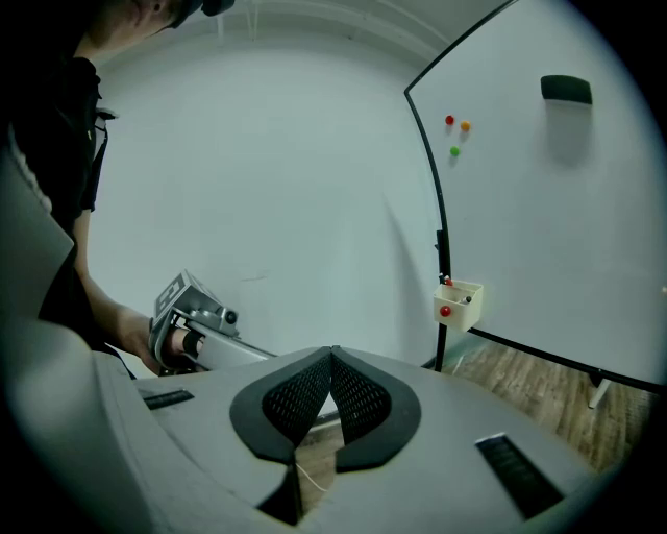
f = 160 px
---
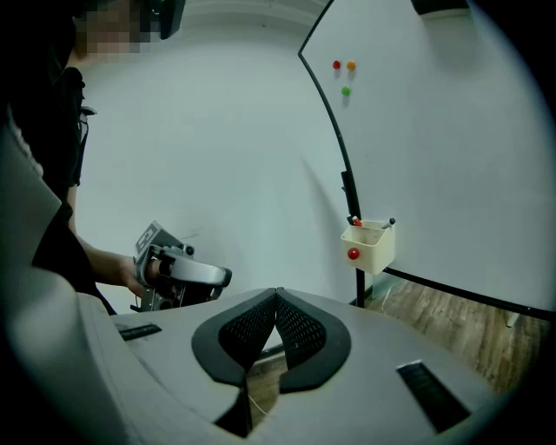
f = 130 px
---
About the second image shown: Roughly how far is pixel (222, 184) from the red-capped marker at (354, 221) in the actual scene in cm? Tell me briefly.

Estimated: 63.4 cm.

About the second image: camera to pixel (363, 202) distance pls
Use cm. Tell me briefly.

I'd say 35.6 cm.

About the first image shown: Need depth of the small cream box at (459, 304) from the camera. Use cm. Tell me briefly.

Looks like 33.4 cm.

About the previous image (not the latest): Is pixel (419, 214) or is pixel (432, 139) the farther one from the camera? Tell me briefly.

Pixel (419, 214).

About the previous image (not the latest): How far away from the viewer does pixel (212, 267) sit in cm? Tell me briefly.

About 59.9 cm.

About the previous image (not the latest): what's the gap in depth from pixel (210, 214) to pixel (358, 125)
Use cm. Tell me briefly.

Roughly 21.1 cm farther from the camera.

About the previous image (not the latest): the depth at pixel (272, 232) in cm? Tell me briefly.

It's about 68.0 cm away.

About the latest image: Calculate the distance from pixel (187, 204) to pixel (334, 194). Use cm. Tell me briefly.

Best guess: 93.2 cm.

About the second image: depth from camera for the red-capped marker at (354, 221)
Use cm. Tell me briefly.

34.6 cm from the camera.

